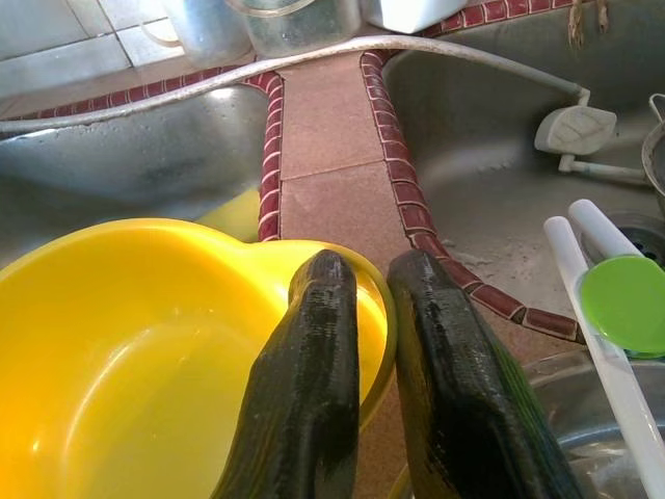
In camera coordinates, the spot at (34,317) has a depth of 13.4 centimeters.
The camera's distance to the spot at (116,250) comes out to 13.5 centimeters.
The spot at (353,22) sits deeper in the scene than the spot at (420,234), by 15.0 centimeters.
Looking through the camera, the spot at (31,417) is about 13.8 centimeters away.
Checking the spot at (467,191) against the spot at (205,254), the farther from the camera turns out to be the spot at (467,191).
